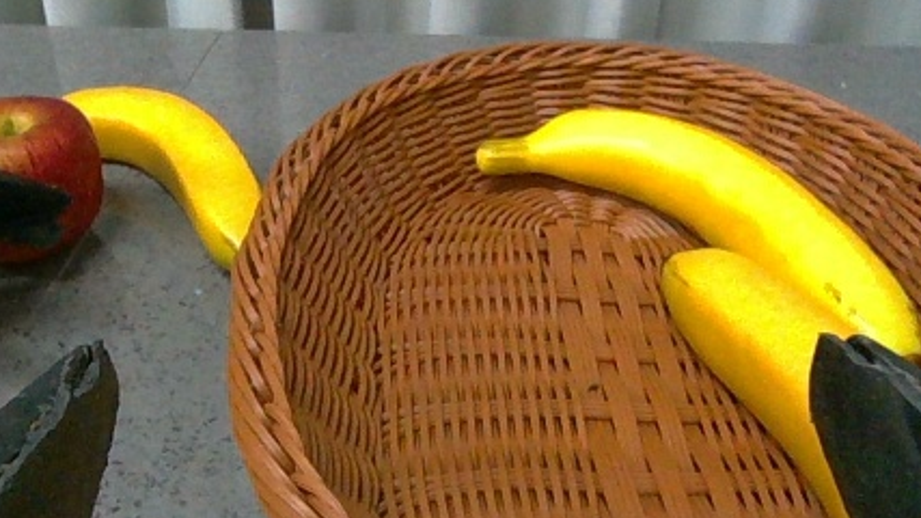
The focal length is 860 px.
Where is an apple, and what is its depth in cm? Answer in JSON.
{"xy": [33, 137], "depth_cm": 35.8}
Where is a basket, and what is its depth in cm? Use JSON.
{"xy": [499, 460], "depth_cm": 27.4}
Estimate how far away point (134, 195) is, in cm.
43.6
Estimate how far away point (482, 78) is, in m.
0.411
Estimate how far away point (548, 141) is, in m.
0.398
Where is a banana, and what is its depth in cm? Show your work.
Position in the image: (147, 130)
Edge pixels: (153, 177), (210, 115)
Size in the image = sqrt((210 - 153)**2 + (177 - 115)**2) = 84 px
Physical size ~ 4.1 cm
Depth = focal length * physical size / size in the image = 860 * 4.1 / 84 = 42.0 cm
